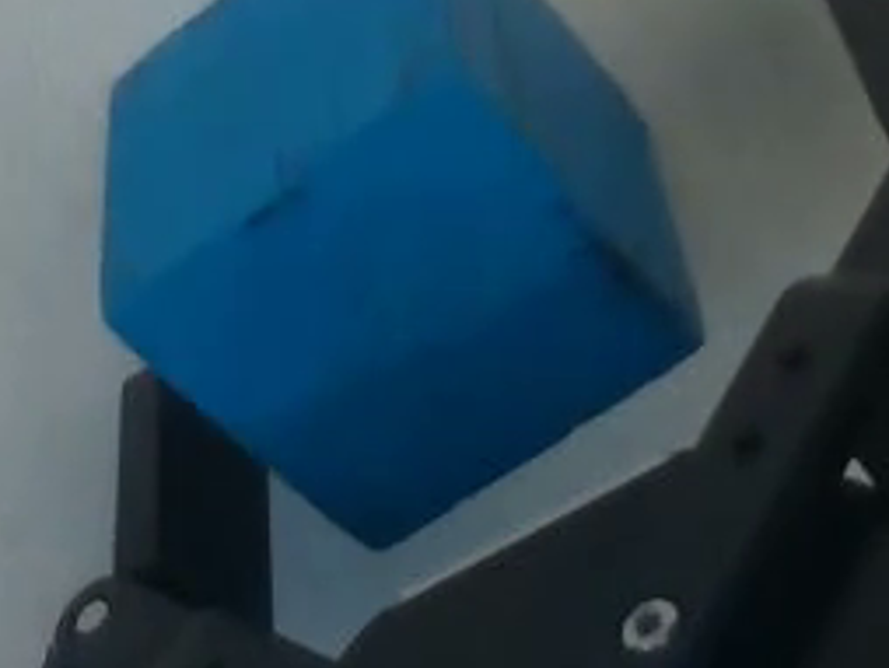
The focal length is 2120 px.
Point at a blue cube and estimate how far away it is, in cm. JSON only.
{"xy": [397, 197], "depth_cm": 22.6}
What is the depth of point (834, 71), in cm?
27.6
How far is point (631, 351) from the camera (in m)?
0.238
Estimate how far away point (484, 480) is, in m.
0.250
